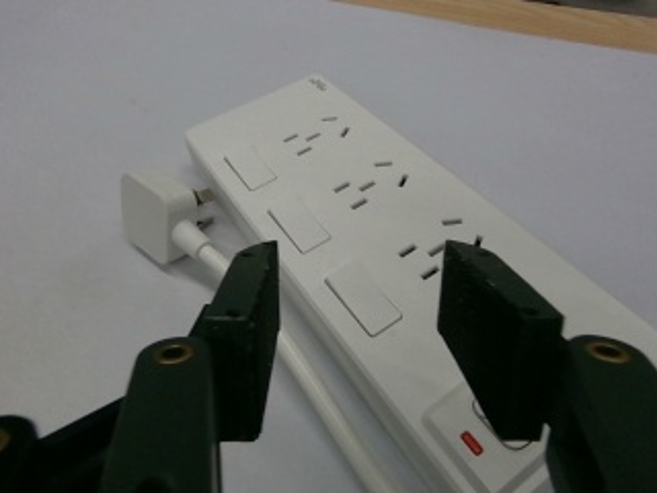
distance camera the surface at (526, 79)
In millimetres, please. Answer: 275 millimetres
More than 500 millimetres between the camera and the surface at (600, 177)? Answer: no
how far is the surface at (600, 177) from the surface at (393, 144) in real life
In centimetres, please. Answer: 10.6 centimetres
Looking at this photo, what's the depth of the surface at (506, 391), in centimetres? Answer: 7.4 centimetres
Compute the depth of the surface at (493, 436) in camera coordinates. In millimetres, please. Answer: 126 millimetres
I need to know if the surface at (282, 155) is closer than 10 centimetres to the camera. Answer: no
